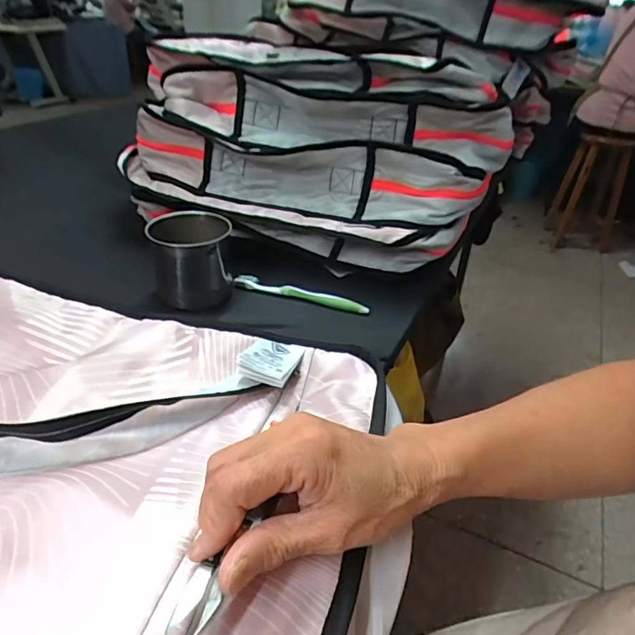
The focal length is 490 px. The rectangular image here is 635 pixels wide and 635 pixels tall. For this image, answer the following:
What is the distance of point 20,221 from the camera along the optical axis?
39.86 inches

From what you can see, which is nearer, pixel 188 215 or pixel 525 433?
pixel 525 433

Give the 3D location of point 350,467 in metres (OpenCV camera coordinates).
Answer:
(0.017, 0.074, 0.243)

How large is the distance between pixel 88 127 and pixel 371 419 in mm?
1040

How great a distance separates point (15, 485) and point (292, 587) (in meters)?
0.20

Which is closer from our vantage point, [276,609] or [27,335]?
[276,609]

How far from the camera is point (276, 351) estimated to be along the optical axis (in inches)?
16.60

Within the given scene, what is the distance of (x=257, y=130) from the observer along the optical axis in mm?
703

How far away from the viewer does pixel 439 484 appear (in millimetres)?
270

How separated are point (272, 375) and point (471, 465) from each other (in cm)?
16.7

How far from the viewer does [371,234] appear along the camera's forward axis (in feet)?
2.09

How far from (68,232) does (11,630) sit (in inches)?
31.29

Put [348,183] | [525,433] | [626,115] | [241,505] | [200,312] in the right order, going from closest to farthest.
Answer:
[241,505]
[525,433]
[200,312]
[348,183]
[626,115]

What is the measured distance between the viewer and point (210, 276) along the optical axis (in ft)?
1.98

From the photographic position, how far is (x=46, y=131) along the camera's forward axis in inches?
42.51

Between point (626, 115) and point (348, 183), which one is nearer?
point (348, 183)

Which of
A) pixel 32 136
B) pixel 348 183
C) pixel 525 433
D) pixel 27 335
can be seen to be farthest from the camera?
pixel 32 136

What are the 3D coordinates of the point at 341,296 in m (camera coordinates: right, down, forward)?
(0.031, -0.027, 0.628)

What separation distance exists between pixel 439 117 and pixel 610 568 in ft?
3.58

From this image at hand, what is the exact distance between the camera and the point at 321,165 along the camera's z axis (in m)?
0.69

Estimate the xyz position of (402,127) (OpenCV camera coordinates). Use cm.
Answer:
(11.9, -26.6, 68.5)

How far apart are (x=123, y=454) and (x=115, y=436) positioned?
0.045 feet

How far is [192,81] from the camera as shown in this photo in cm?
68.7
